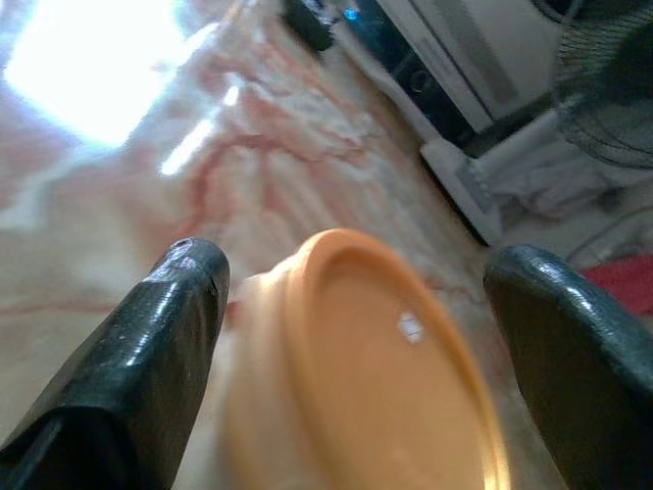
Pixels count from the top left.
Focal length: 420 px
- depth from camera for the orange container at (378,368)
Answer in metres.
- 0.156 metres
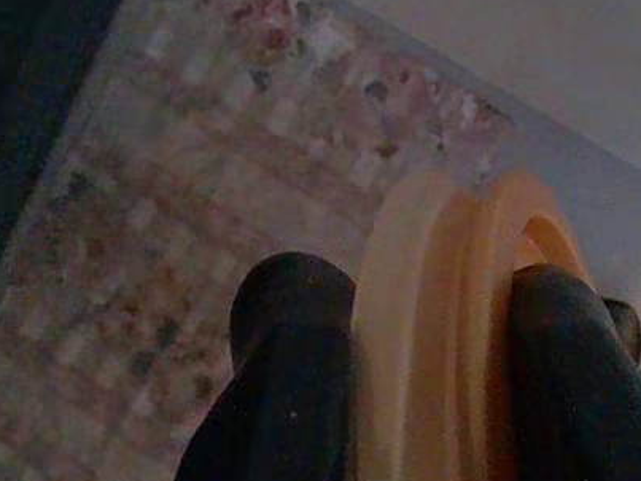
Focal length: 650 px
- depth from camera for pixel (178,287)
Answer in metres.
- 0.724 metres
